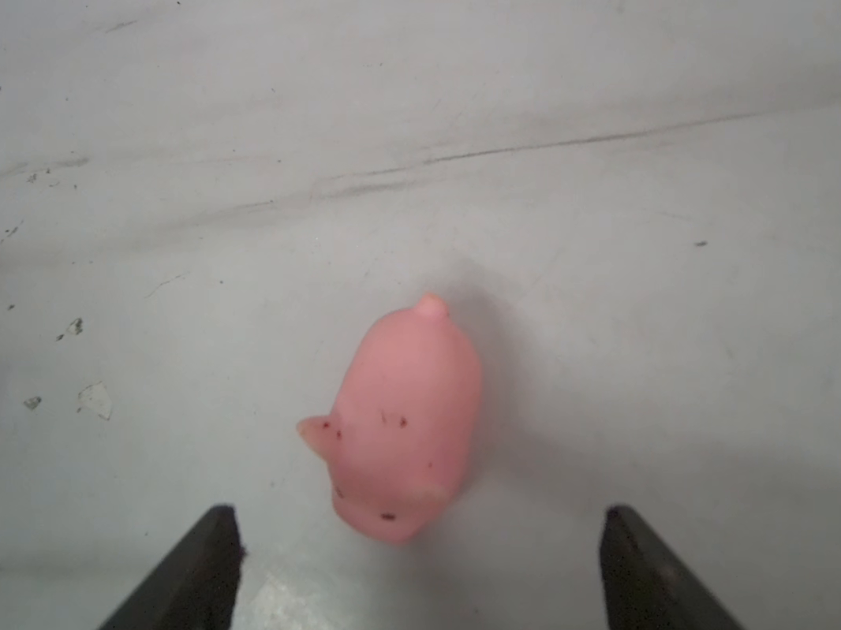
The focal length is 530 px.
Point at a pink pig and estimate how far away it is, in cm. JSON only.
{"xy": [390, 441], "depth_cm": 10.4}
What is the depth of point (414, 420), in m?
0.105
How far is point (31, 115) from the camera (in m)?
0.195
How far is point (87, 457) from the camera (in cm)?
14.9
